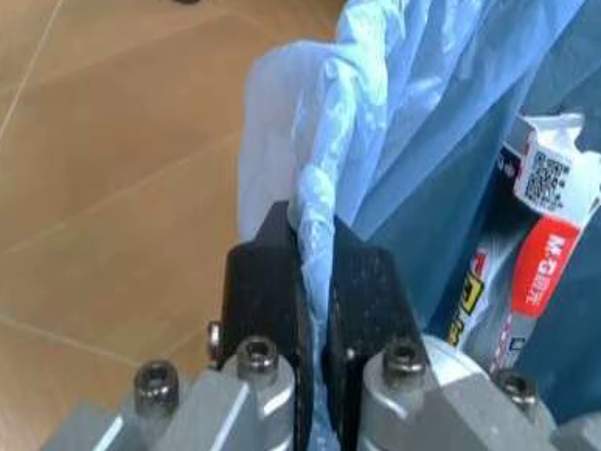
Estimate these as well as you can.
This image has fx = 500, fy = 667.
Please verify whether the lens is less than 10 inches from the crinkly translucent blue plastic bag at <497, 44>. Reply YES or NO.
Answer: YES.
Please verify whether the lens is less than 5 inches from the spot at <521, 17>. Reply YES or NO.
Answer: NO.
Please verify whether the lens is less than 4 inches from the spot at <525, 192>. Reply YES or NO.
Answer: NO.
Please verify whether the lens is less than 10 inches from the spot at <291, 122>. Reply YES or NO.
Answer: YES.
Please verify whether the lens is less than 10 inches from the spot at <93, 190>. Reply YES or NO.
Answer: NO.
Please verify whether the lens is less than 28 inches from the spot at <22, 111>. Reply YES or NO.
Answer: YES.
